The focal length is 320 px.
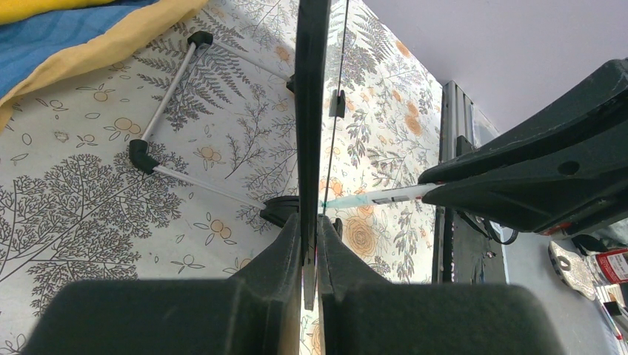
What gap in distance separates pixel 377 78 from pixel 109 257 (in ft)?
1.424

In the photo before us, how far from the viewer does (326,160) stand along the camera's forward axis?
335 millimetres

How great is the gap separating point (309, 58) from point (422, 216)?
369mm

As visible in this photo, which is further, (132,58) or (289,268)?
(132,58)

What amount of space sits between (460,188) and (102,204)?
21.9 cm

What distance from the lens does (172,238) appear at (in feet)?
0.674

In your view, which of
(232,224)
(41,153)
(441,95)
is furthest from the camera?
(441,95)

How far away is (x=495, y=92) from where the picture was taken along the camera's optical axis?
0.724 meters

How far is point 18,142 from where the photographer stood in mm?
178

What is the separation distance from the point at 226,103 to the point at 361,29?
1.181 feet

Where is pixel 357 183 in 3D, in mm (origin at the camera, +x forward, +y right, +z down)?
(349, 46, 3)

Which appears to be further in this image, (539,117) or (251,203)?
(251,203)

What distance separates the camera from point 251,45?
0.344 m

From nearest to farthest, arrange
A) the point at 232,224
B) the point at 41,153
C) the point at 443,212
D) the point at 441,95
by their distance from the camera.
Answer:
1. the point at 41,153
2. the point at 232,224
3. the point at 443,212
4. the point at 441,95

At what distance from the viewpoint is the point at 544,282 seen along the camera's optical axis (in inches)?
21.11

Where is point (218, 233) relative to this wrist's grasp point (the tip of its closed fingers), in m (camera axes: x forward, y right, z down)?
(0.077, -0.066, 0.019)

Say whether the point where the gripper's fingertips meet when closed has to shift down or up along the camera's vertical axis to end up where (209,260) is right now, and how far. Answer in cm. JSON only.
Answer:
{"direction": "down", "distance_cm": 3.5}

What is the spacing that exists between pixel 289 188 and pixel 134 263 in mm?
137

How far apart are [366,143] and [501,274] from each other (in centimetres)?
27.9

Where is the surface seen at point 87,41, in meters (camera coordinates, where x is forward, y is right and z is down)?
(0.199, -0.144, -0.088)

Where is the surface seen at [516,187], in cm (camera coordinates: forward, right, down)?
(19.3, 12.3, 0.4)

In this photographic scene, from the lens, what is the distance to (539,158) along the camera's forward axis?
181 millimetres

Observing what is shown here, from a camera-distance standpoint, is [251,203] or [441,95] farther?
[441,95]

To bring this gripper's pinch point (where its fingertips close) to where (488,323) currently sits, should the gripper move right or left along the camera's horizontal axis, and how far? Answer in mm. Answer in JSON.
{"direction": "right", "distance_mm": 19}

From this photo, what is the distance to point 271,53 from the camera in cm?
36.1

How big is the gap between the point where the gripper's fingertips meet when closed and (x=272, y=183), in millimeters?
134

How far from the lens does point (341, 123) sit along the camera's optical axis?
0.382 m
